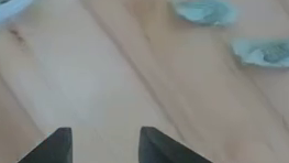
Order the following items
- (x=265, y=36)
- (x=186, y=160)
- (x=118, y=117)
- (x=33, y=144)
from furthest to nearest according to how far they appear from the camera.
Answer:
(x=265, y=36) > (x=118, y=117) > (x=33, y=144) > (x=186, y=160)

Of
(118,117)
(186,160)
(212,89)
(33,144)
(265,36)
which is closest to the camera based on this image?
(186,160)

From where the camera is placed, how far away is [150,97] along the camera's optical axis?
252 millimetres

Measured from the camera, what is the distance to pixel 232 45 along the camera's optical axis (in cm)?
27.9

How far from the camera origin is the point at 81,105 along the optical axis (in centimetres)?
23.5

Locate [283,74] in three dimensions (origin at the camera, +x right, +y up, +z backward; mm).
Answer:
(100, 5, -288)

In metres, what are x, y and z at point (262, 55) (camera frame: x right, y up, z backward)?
(0.082, 0.018, -0.276)

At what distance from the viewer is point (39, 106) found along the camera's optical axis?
0.226m

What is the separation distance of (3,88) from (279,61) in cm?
19.4

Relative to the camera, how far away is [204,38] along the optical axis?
27.6 cm

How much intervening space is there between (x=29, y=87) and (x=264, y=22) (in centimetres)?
18.5

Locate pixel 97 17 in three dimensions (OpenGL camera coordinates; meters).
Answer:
(-0.034, 0.046, -0.254)

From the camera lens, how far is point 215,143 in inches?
10.14

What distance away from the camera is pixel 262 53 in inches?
10.89

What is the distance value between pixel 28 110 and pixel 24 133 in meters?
0.015

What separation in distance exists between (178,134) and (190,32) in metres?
0.076

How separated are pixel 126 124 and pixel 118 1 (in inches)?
3.52

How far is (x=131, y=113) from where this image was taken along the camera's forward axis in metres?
0.244

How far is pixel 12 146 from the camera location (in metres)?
0.215

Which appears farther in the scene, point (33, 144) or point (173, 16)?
point (173, 16)

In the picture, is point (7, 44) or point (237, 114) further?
point (237, 114)

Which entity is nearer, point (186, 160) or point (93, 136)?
point (186, 160)

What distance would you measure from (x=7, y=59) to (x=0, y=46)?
0.034 feet
